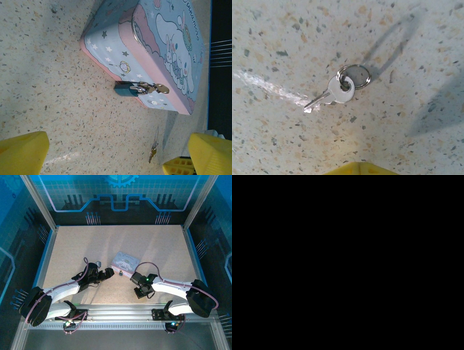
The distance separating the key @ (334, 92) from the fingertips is 43mm.
